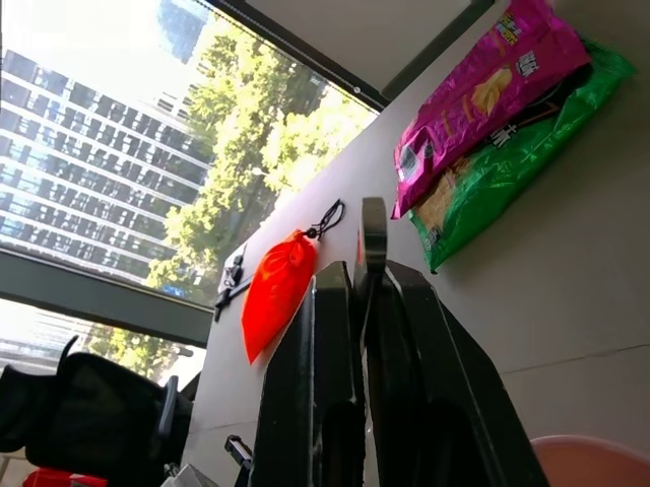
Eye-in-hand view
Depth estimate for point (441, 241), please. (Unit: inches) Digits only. 13.5
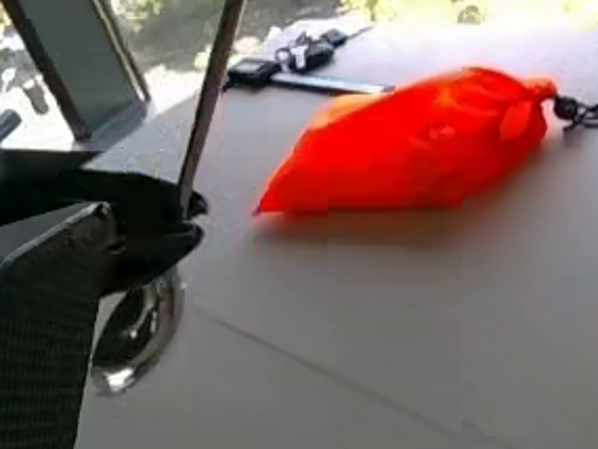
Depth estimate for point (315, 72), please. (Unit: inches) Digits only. 31.9
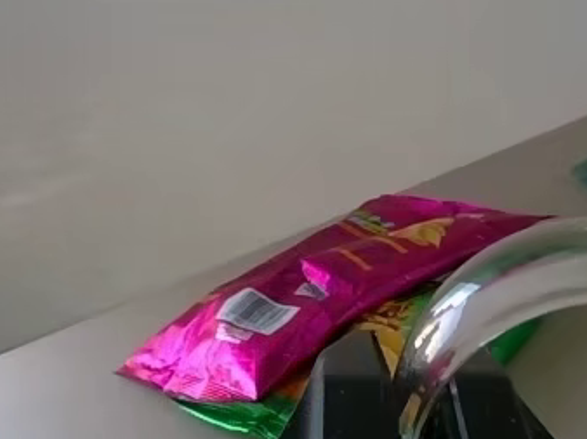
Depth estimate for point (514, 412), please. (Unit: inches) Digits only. 2.7
